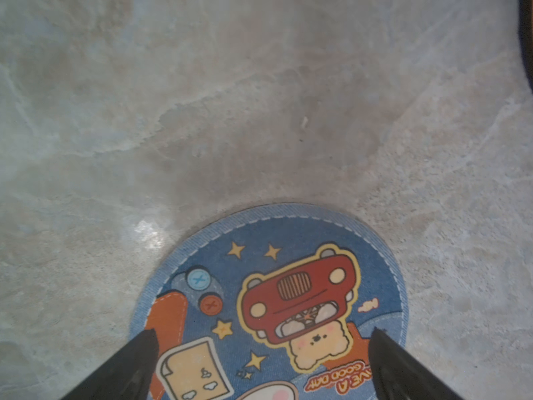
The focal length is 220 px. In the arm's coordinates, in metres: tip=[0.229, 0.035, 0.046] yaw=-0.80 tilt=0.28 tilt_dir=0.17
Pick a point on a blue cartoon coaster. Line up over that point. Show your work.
Blue cartoon coaster: at (274, 304)
Spot straight below the gripper: (256, 280)
Error right in the image ≈ 0.012 m
Error up in the image ≈ -0.017 m
Image right, in the arm's axes = (cos(yaw), sin(yaw)) = (cos(-0.80), sin(-0.80)) = (0.697, -0.717)
Image up, in the arm's axes = (-sin(yaw), cos(yaw)) = (0.717, 0.697)
Move = error right × image right + error up × image up = 0.012 × (0.697, -0.717) + (-0.017) × (0.717, 0.697) = (-0.004, -0.020) m
Target = tip + move = (0.229, 0.035) + (-0.004, -0.020) = (0.225, 0.015) m
Length of the move = √((-0.004)² + (-0.020)²) = 0.02040 m
Already lined up (within 0.02 m)? 0.02040 ≥ 0.02, so no
